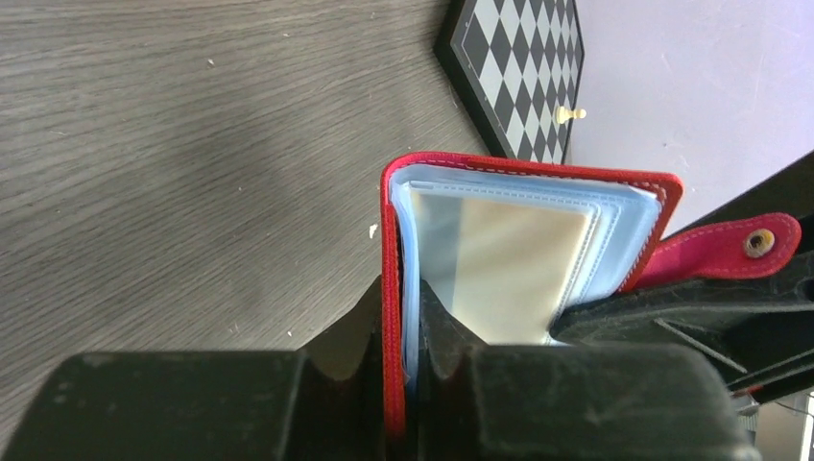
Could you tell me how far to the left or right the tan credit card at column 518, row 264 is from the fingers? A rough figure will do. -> Right: 41 mm.
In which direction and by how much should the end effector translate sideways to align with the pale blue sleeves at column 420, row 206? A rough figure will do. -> Right: 7 mm.
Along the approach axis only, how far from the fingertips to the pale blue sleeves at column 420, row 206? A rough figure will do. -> Roughly 6 mm.
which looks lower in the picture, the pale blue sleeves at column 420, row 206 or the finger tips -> The finger tips.
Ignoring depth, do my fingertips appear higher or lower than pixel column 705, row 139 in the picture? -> Lower.
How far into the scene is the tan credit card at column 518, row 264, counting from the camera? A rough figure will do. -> Roughly 138 mm.
